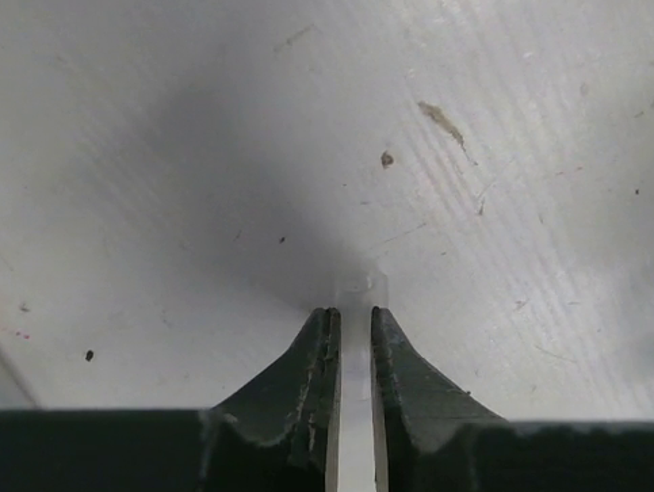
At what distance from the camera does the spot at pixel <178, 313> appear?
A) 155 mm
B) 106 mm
A)
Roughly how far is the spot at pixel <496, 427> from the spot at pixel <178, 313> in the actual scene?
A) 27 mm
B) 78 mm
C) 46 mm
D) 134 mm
D)
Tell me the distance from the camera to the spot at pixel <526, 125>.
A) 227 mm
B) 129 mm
B)
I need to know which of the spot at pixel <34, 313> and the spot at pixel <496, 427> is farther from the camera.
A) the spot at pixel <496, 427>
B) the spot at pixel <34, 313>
B)
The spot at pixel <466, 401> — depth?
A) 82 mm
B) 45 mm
A)
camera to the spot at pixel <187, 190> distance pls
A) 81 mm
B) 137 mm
B)
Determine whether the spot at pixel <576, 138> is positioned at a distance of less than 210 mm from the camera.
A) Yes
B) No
A)
